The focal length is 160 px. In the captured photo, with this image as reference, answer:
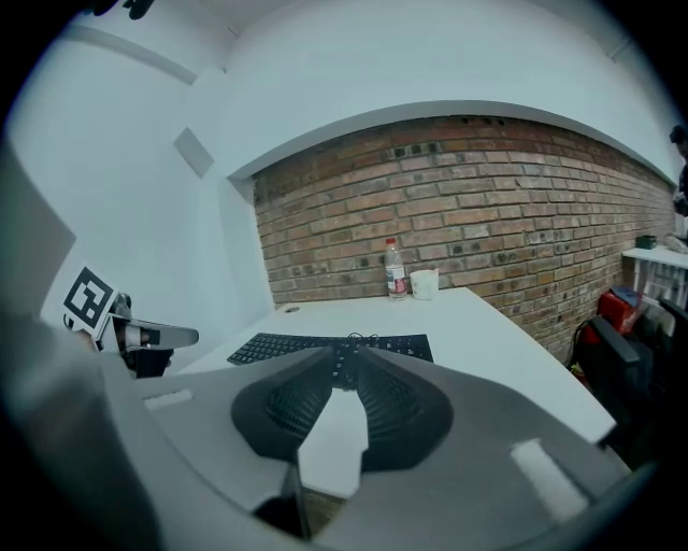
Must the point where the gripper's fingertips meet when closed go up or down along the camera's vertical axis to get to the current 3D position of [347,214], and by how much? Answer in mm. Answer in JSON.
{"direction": "up", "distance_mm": 281}

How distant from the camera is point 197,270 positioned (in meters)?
0.51

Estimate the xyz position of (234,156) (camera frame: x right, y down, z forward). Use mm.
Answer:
(-486, -510, 552)

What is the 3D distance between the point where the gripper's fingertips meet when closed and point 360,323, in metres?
0.37

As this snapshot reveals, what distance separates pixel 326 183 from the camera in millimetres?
631

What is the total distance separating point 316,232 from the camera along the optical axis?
0.68 metres

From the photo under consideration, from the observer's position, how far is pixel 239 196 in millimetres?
667

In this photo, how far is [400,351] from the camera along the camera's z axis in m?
0.26

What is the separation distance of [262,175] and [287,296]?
0.62 m

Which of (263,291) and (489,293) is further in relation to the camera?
(263,291)

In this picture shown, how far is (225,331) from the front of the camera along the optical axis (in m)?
0.58

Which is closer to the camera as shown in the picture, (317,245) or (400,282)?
(400,282)

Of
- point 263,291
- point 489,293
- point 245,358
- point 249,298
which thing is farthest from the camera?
point 263,291

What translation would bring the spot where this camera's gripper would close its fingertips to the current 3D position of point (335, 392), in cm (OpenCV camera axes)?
(-0.6, 13.5, 11.4)

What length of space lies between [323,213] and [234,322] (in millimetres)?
596

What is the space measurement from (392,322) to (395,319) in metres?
0.02

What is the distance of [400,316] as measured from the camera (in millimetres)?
447

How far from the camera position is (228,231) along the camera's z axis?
613 mm

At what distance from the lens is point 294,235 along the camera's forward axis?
0.71 metres

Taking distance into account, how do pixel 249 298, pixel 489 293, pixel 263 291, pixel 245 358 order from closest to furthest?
pixel 245 358 < pixel 489 293 < pixel 249 298 < pixel 263 291

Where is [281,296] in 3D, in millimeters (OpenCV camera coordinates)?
(-321, 126, 789)

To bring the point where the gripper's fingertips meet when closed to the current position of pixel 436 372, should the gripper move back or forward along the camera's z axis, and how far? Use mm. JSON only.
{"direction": "back", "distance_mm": 41}

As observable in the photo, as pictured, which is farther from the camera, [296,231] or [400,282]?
[296,231]

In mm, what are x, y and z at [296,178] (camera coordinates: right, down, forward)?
(-218, -422, 661)

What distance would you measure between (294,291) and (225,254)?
0.35 metres

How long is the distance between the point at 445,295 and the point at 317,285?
519 millimetres

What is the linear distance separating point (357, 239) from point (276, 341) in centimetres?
46.0
